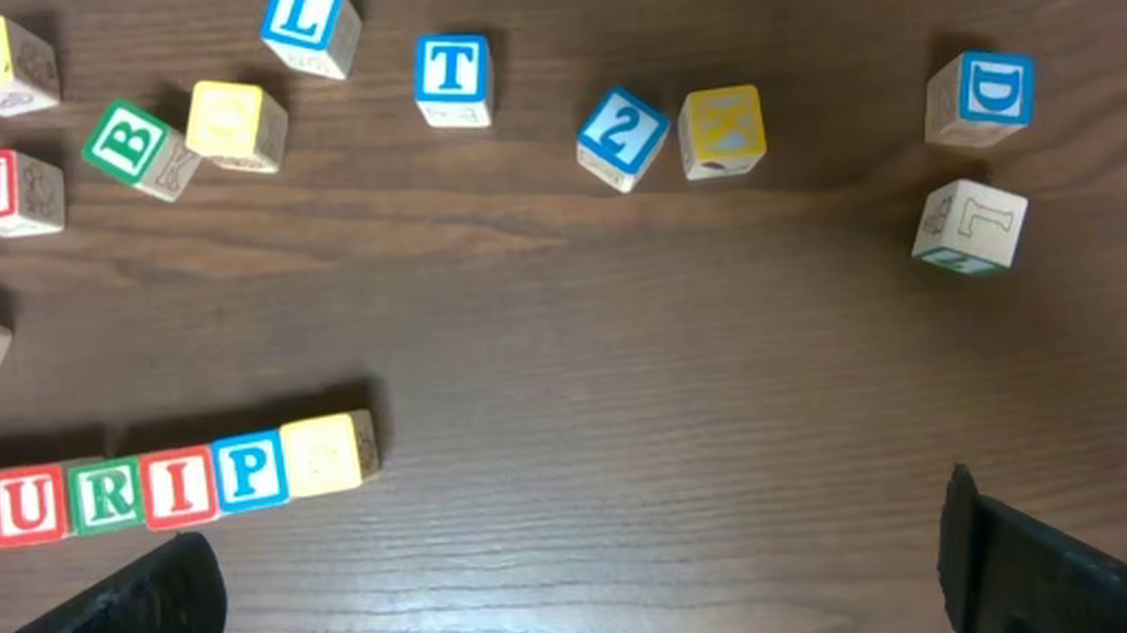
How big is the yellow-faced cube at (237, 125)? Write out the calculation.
Real size ~ 3.7 cm
Opposite edges: (232, 169), (242, 83)
Size in pixels = sqrt((242 - 232)**2 + (169 - 83)**2) = 87 px
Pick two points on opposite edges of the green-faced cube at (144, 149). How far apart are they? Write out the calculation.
Real size ~ 3.1 cm
Opposite edges: (124, 184), (161, 122)
Size in pixels = sqrt((161 - 124)**2 + (184 - 122)**2) = 72 px
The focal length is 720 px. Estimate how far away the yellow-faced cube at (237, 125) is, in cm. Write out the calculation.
Depth = focal length * real size / size in pixels = 720 * 3.7 / 87 = 30.6 cm
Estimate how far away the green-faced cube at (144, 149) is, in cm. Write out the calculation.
Depth = focal length * real size / size in pixels = 720 * 3.1 / 72 = 31.0 cm
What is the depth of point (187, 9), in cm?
33.9
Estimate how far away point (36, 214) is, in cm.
31.1
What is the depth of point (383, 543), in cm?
31.9
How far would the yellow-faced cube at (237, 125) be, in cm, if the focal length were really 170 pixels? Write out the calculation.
Depth = focal length * real size / size in pixels = 170 * 3.7 / 87 = 7.2 cm
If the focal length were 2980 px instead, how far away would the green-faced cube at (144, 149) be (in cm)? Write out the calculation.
Depth = focal length * real size / size in pixels = 2980 * 3.1 / 72 = 128.3 cm
